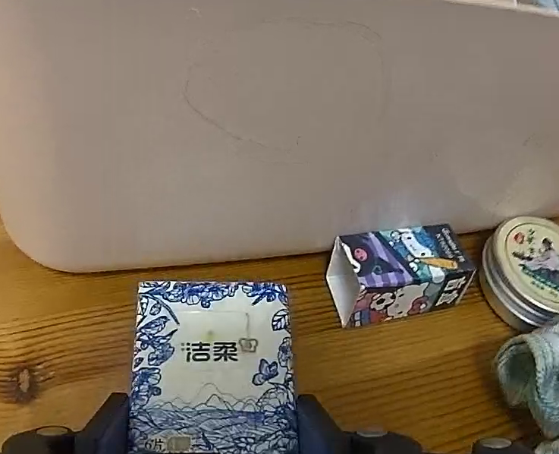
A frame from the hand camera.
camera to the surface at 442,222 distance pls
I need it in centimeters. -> Roughly 22.0cm
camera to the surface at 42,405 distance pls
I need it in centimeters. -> Roughly 16.6cm
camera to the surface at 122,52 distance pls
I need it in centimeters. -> Roughly 12.5cm
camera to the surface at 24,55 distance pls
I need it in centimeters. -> Roughly 11.9cm
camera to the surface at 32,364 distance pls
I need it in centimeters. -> Roughly 17.5cm
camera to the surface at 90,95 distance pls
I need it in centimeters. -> Roughly 13.3cm
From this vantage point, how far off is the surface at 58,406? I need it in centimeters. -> Roughly 16.7cm
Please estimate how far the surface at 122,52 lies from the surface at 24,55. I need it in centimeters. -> Roughly 2.3cm
